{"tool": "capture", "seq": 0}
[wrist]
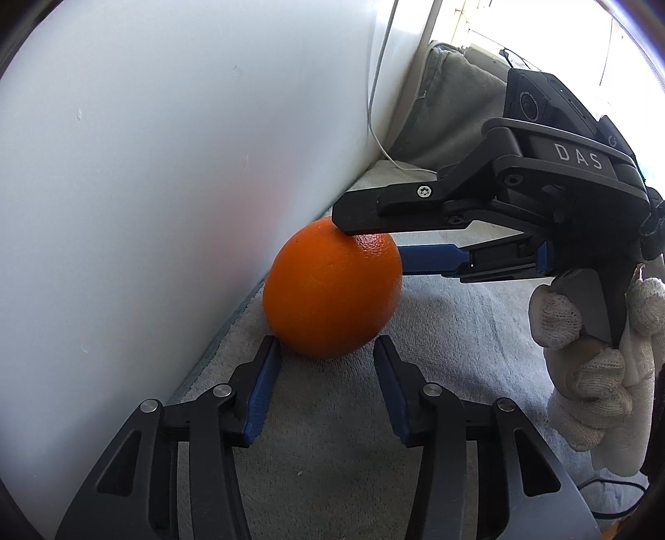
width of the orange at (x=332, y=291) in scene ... 5.5 cm
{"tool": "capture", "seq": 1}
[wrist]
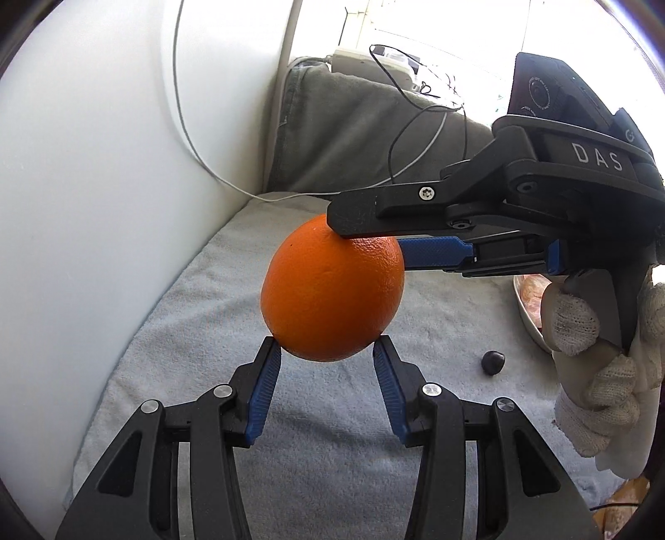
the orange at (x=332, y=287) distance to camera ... 9.1 cm
